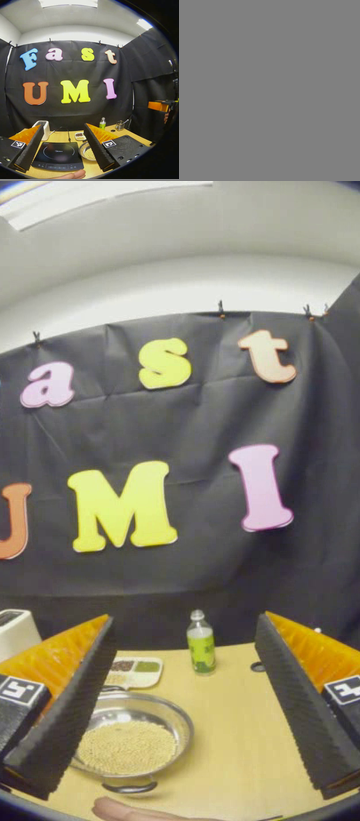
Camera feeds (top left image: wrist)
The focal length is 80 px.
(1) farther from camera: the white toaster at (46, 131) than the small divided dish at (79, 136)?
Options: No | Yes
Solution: No
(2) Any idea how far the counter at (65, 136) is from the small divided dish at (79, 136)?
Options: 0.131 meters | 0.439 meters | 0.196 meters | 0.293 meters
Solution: 0.131 meters
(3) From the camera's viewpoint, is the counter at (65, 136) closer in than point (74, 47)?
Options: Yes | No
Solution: Yes
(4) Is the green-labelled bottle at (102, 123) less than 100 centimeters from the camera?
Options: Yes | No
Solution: Yes
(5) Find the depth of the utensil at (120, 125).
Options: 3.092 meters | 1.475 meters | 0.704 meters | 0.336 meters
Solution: 0.704 meters
